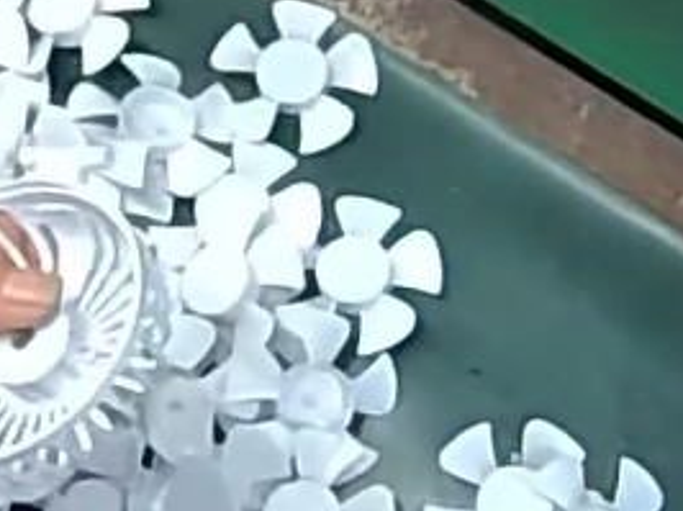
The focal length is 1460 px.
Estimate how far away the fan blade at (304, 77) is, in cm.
67.6
